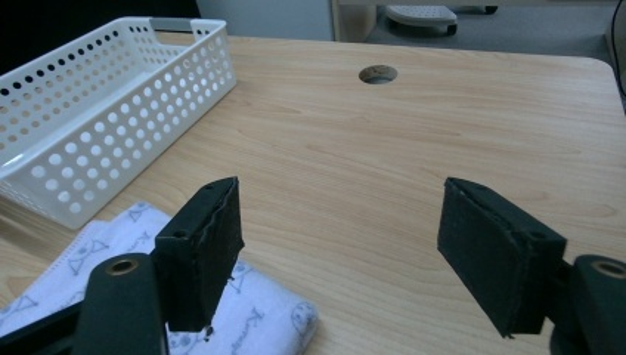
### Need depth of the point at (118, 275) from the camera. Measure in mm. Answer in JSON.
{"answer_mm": 61}

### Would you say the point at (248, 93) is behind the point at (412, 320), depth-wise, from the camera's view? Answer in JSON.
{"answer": true}

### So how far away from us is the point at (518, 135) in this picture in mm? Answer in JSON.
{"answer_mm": 303}

